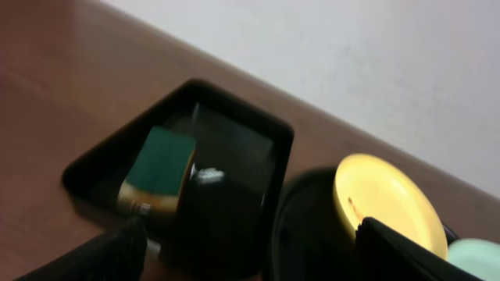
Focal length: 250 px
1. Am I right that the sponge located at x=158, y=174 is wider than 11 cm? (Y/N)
N
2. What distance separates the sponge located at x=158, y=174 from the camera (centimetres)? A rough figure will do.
25 cm
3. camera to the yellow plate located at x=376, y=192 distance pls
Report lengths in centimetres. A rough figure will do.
41 cm
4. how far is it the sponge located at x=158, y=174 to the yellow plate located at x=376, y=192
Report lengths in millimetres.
334 mm
